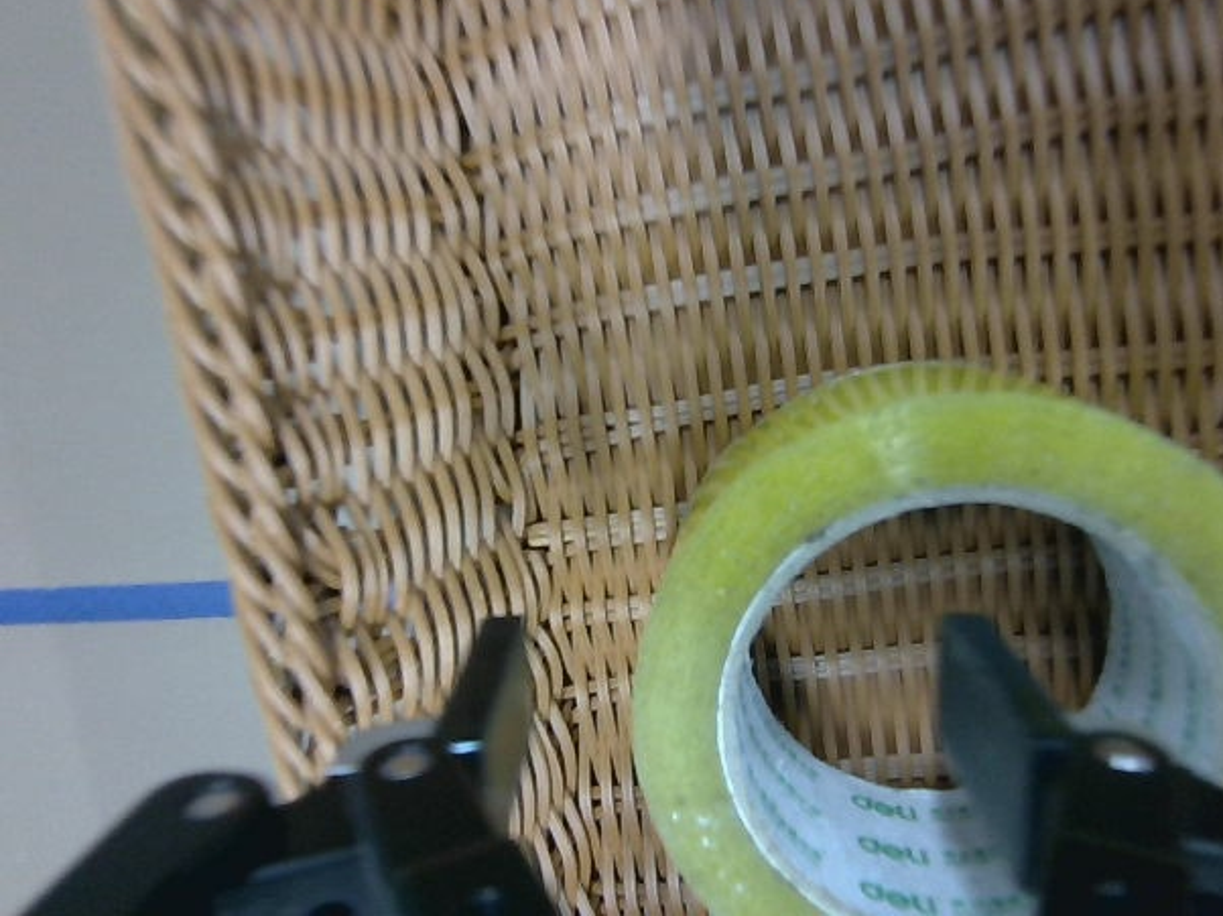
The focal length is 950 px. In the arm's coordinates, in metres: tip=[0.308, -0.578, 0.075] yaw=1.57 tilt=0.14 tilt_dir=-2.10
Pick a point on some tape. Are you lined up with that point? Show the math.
Tape: pixel (768, 833)
Going straight down, the gripper lands at: (735, 655)
Error right in the image ≈ 0.006 m
Error up in the image ≈ -0.029 m
Image right, in the arm's axes = (cos(yaw), sin(yaw)) = (cos(1.57), sin(1.57)) = (0.001, 1.000)
Image up, in the arm's axes = (-sin(yaw), cos(yaw)) = (-1.000, 0.001)
Move = error right × image right + error up × image up = 0.006 × (0.001, 1.000) + (-0.029) × (-1.000, 0.001) = (0.029, 0.006) m
New position = tip + move = (0.308, -0.578) + (0.029, 0.006) = (0.337, -0.572) m
Length of the move = √(0.029² + 0.006²) = 0.030 m
Lined up (within 0.02 m)? 0.030 ≥ 0.02, so no
